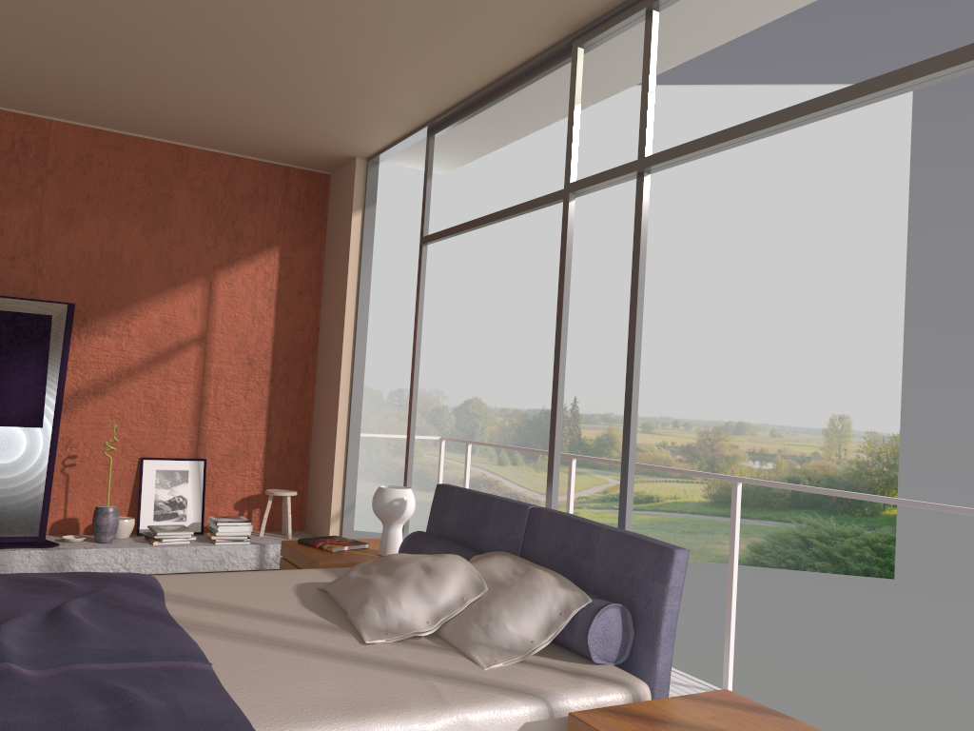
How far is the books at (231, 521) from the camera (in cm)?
606.2
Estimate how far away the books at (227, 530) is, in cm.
605.3
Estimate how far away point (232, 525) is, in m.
6.036
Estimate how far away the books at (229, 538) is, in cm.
605.6
